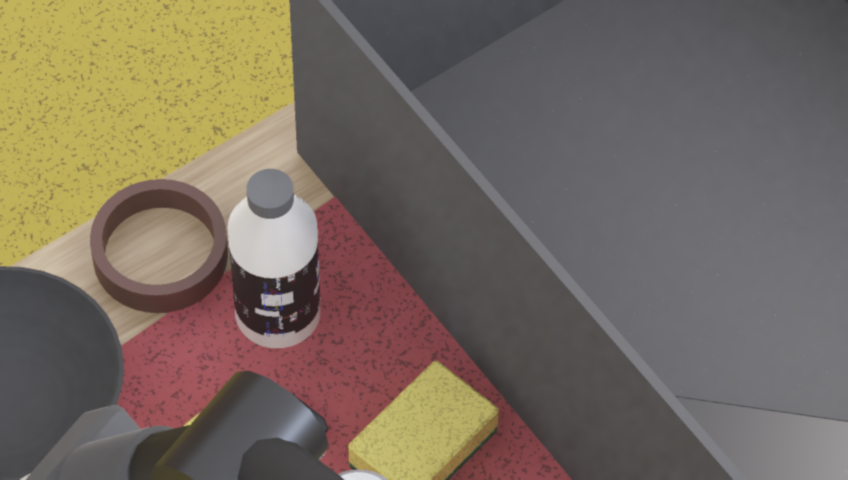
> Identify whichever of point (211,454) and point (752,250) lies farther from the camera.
Point (752,250)
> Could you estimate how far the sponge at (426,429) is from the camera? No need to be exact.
About 205 centimetres
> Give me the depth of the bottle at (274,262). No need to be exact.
About 203 centimetres
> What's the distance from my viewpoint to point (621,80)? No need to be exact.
About 223 centimetres
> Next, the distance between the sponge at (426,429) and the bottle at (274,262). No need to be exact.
About 15 centimetres
